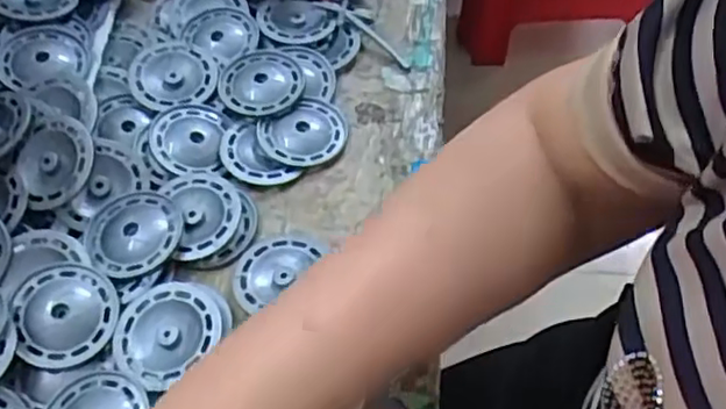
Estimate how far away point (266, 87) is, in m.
0.48
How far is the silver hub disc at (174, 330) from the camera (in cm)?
38.5
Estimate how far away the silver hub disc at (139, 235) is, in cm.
41.9
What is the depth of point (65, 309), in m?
0.38
